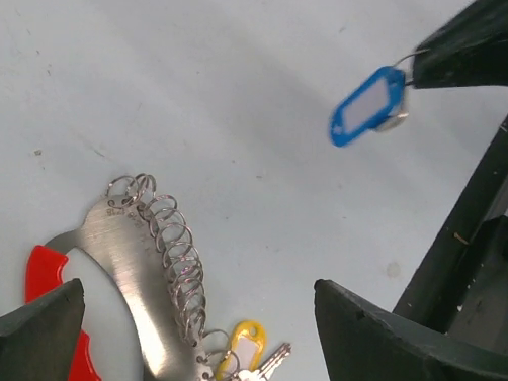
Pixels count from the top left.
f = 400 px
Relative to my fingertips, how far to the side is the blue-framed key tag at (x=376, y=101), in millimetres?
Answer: right: 77 millimetres
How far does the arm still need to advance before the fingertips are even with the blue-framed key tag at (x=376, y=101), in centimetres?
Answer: roughly 7.3 centimetres
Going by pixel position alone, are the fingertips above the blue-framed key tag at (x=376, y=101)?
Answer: no
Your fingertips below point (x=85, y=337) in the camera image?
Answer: no
